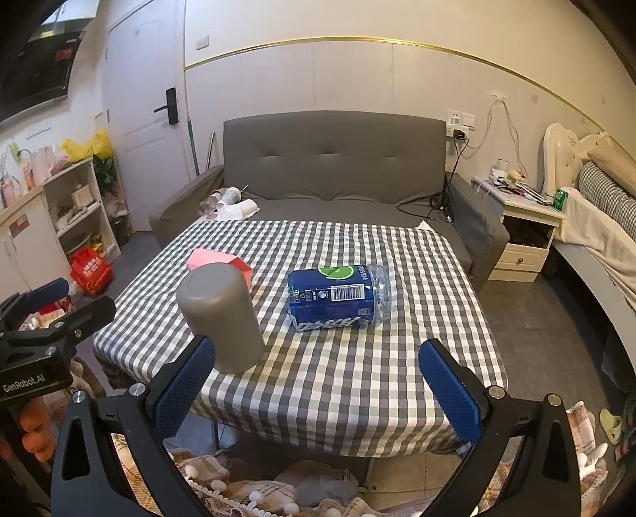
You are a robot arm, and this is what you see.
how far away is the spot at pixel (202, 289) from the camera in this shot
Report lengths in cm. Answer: around 19.1 cm
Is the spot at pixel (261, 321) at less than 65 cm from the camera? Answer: yep
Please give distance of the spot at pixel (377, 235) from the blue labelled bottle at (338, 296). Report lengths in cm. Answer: around 24.2 cm
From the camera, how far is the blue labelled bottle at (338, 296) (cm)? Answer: around 24.8 cm
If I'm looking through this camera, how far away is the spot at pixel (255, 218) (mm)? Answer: around 1018 mm
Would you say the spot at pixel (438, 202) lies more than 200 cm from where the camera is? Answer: nope
